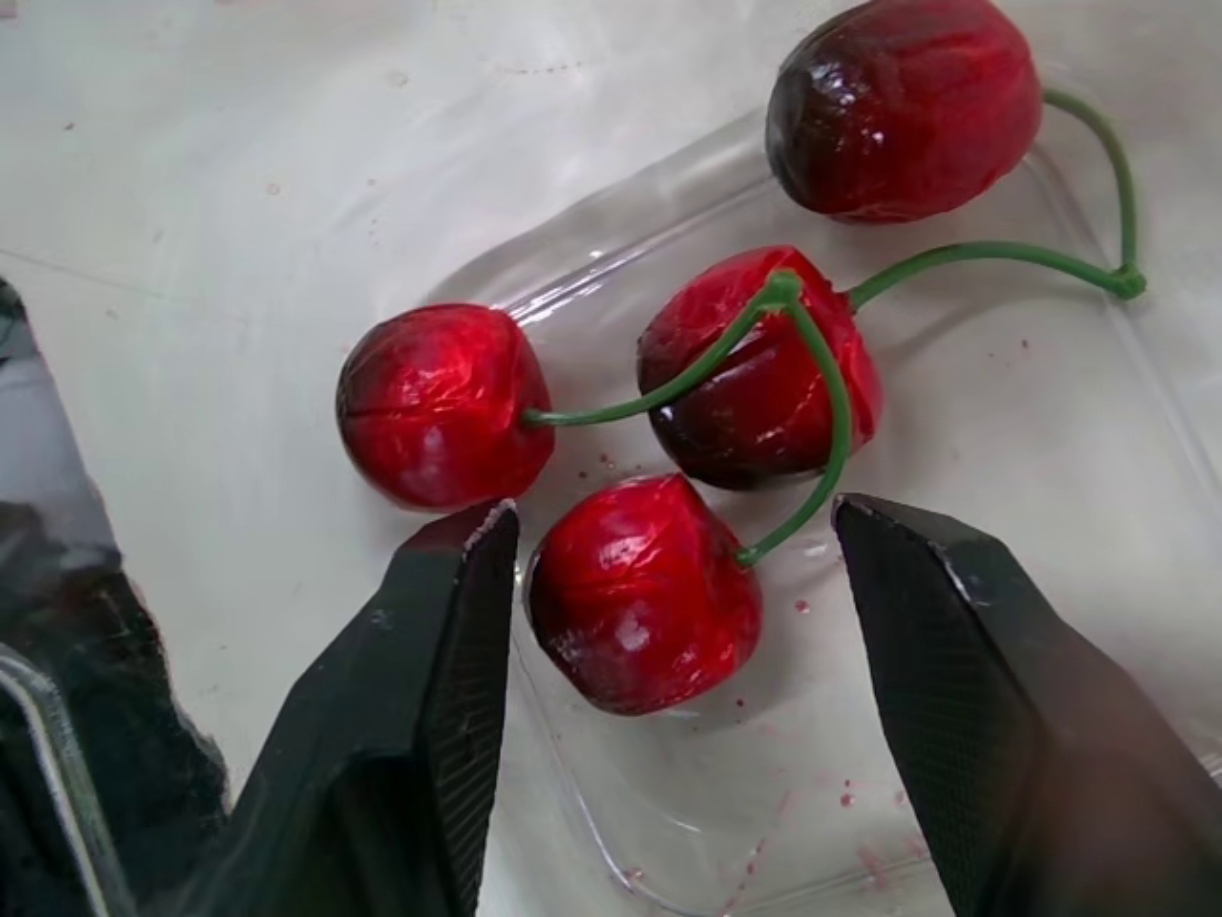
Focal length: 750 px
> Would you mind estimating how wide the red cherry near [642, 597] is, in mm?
Looks like 30 millimeters.
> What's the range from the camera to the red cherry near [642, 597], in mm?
Maybe 93 millimeters.
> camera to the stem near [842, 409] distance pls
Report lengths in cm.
I'd say 9.1 centimeters.
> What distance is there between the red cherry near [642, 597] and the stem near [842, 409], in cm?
It comes to 3.4 centimeters.
